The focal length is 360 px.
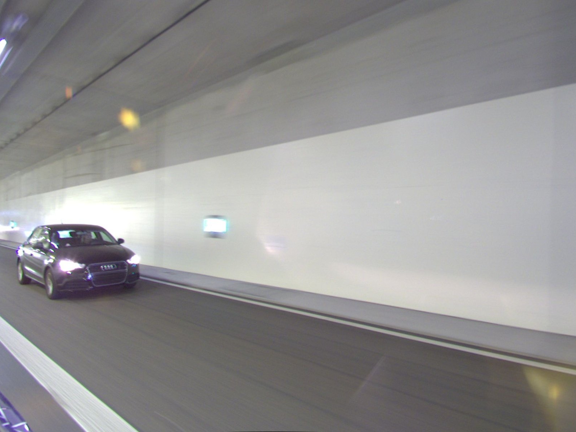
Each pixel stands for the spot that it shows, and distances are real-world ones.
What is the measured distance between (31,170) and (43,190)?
10.4 ft

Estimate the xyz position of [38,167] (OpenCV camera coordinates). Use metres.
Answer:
(-14.84, -2.82, 20.77)

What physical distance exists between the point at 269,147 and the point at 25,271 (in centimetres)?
616

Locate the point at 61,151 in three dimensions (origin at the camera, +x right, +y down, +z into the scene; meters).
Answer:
(-10.93, -3.04, 16.88)

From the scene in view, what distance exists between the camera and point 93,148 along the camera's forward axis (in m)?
14.9

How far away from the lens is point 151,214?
445 inches

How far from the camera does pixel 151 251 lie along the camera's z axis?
442 inches

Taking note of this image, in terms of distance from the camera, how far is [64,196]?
56.4 ft

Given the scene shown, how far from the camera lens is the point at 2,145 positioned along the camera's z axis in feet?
51.3

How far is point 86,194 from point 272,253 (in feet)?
37.3

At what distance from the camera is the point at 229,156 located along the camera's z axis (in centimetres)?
879

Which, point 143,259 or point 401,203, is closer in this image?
point 401,203

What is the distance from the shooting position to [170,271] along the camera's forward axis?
10430 millimetres

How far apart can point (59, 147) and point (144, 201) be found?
7.84 metres

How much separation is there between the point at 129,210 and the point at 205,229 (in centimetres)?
456

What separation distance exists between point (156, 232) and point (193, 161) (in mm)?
2762

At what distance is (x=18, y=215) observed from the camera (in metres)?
24.1

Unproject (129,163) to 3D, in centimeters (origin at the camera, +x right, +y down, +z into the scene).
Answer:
(-556, -178, 1239)

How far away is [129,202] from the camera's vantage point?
1236cm
